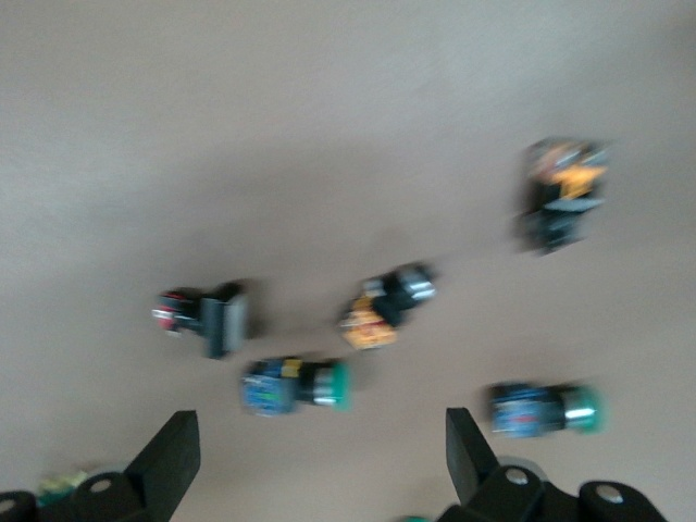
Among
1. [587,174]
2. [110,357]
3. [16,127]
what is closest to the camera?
[587,174]

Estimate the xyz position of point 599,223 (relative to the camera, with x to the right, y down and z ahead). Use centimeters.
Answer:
(18.4, -2.9, 30.8)

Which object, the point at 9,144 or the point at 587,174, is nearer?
the point at 587,174

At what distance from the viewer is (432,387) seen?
1.154 feet

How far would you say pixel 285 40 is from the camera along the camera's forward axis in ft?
0.89

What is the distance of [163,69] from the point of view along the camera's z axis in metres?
0.28

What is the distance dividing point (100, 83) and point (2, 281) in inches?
6.84

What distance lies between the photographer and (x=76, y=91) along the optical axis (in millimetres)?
281

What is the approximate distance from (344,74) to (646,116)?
0.21m

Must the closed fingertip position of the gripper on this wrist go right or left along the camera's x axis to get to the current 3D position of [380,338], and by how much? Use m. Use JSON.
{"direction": "right", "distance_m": 0.032}

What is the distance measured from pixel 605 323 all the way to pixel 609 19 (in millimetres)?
219

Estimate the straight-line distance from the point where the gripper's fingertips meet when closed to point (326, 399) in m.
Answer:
0.16

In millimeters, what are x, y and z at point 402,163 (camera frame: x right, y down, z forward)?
(37, -69, 295)

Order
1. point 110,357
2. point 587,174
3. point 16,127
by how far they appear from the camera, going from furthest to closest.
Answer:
point 110,357, point 16,127, point 587,174

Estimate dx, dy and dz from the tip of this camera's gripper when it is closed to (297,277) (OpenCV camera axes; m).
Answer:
(-0.030, -0.048, 0.157)

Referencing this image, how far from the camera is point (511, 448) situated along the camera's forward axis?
37.2cm

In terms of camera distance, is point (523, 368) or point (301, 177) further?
point (523, 368)

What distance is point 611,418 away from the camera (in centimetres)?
36.2

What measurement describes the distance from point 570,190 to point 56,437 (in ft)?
1.50

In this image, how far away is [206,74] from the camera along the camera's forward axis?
0.28 m

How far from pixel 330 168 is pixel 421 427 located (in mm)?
234

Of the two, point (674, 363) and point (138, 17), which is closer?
point (138, 17)

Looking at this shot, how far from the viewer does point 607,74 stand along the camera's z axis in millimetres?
277

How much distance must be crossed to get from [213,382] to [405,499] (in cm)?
20.9

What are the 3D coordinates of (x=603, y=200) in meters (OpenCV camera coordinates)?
(0.183, -0.045, 0.303)

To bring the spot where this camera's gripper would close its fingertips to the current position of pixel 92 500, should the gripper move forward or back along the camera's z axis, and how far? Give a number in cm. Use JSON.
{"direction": "back", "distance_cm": 6.7}

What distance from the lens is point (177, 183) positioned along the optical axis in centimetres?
29.9
